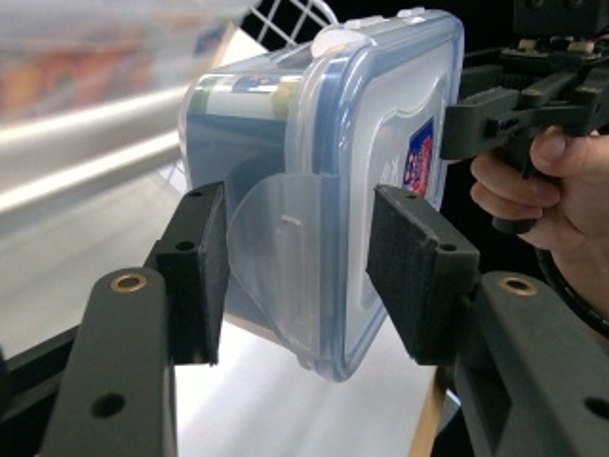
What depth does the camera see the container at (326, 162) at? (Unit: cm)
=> 10.1
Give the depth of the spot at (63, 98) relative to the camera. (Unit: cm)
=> 14.8
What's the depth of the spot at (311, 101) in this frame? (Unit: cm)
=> 10.1
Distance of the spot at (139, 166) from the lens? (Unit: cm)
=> 17.7
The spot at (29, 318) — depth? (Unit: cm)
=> 28.1
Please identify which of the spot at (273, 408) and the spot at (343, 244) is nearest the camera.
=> spot at (343, 244)
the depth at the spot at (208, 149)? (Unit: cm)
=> 12.7
